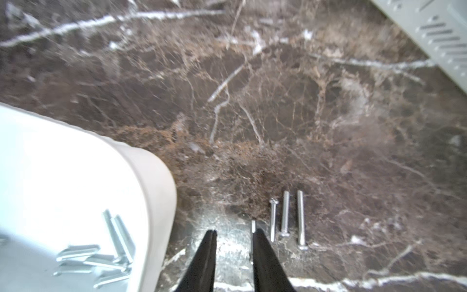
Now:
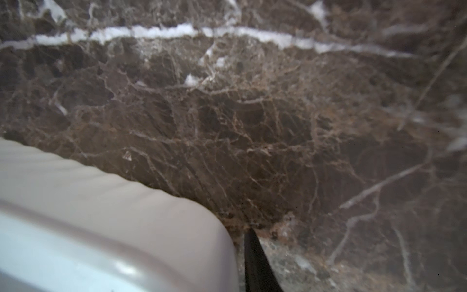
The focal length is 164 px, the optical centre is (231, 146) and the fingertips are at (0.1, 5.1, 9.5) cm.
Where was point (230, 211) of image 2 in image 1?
[144, 121]
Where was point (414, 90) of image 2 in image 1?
[228, 27]
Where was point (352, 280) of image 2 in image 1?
[227, 151]
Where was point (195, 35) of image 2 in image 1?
[114, 21]
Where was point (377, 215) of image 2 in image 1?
[230, 101]
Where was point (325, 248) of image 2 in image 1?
[206, 132]
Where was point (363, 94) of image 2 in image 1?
[204, 33]
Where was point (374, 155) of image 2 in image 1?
[219, 65]
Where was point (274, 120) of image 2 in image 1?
[162, 57]
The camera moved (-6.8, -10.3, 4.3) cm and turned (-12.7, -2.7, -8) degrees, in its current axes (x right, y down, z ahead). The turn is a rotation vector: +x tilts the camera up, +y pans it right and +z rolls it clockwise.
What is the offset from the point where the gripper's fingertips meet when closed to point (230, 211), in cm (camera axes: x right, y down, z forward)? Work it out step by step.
Match in image 1: (144, 121)
Lens distortion: small
Corrected for the turn = (144, 121) rotated by (12.7, 2.7, 8) degrees = (155, 71)
Shift in y = 71 - 211 = -140 px
Pixels from centre = 71 - 146 = -75 px
Depth = (focal length * move down - pixels from centre * move ahead) / shift = (164 * (-10.3) - (-75) * 4.3) / (-140) = (-1689.2 - (-322.5)) / (-140) = -1366.7 / (-140) = 9.8 cm
Right of the camera ~ 0.0 cm
Down from the camera ~ 3.6 cm
Offset = (right, down, depth) - fingertips = (0.0, 3.6, 9.8) - (0.1, 5.1, 9.5) = (-0.1, -1.5, 0.3) cm
If I closed now, would that point be between the fingertips? maybe
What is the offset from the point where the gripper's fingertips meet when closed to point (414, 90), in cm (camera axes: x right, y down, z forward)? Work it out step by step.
Match in image 1: (228, 27)
Lens distortion: small
Corrected for the turn = (228, 27) rotated by (12.7, 2.7, 8) degrees = (259, -39)
Shift in x = 259 - 414 = -155 px
Pixels from centre = 259 - 231 = 28 px
Depth = (focal length * move right - pixels from centre * move ahead) / shift = (164 * (-6.8) - 28 * 4.3) / (-155) = (-1115.2 - 120.4) / (-155) = -1235.6 / (-155) = 8.0 cm
Right of the camera ~ 8.9 cm
Down from the camera ~ -2.5 cm
Offset = (right, down, depth) - fingertips = (8.9, -2.5, 8.0) - (0.1, 5.1, 9.5) = (8.8, -7.6, -1.5) cm
If I closed now, would that point be between the fingertips? no
